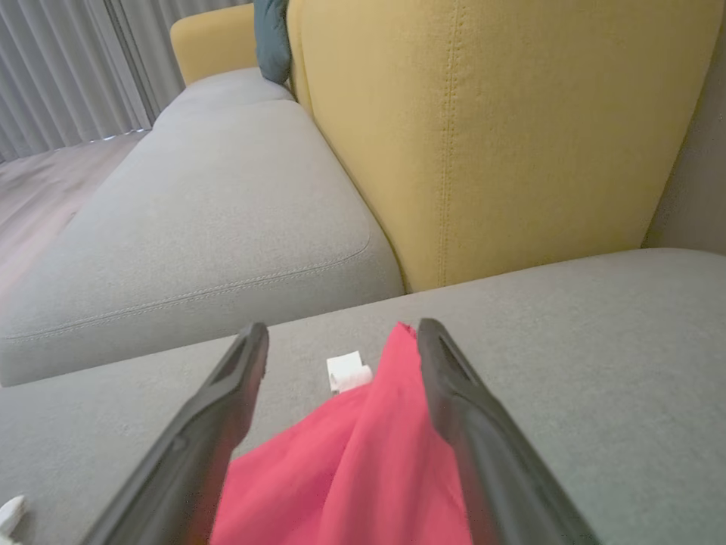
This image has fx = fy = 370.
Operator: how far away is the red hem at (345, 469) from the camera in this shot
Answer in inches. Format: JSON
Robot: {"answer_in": 6.7}
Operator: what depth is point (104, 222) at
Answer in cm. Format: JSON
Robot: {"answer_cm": 57.9}
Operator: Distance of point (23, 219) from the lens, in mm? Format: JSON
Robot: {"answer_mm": 1709}
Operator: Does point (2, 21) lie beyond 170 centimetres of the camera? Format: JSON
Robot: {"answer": true}
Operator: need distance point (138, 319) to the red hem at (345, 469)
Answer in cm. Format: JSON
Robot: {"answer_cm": 37.8}
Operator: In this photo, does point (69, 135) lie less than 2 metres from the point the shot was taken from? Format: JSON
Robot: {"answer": false}
